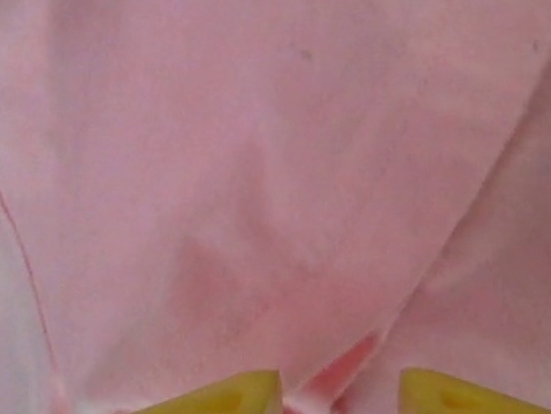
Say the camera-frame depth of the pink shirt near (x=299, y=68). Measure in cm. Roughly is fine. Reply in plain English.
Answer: Seen from the camera, the pink shirt near (x=299, y=68) lies at a depth of 12 cm.
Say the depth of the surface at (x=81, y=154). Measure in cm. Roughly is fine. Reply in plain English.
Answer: Seen from the camera, the surface at (x=81, y=154) lies at a depth of 16 cm.
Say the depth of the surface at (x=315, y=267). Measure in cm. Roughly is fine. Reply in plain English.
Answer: Seen from the camera, the surface at (x=315, y=267) lies at a depth of 13 cm.
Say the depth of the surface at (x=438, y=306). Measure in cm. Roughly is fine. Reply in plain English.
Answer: Seen from the camera, the surface at (x=438, y=306) lies at a depth of 12 cm.
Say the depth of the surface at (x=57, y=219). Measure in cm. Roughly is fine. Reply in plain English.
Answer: Seen from the camera, the surface at (x=57, y=219) lies at a depth of 17 cm.
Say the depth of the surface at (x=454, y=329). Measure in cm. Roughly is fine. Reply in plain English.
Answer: Seen from the camera, the surface at (x=454, y=329) lies at a depth of 12 cm.
